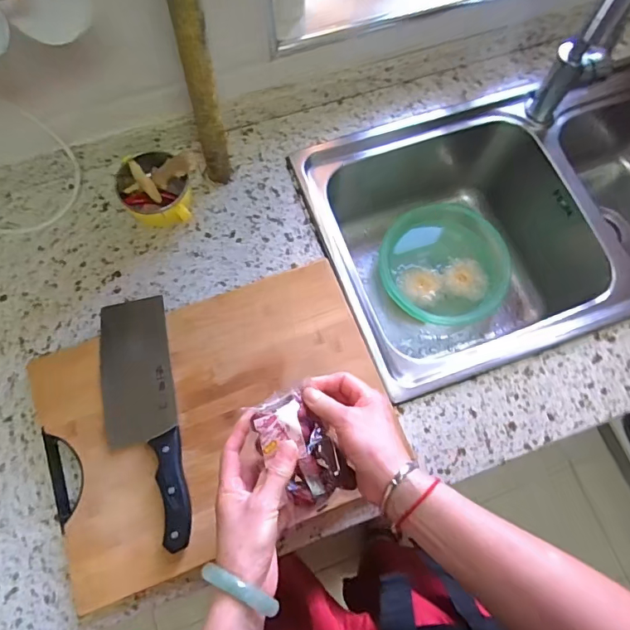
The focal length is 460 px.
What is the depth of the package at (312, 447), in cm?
43.9
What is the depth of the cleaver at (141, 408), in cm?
54.9
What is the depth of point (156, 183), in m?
0.618
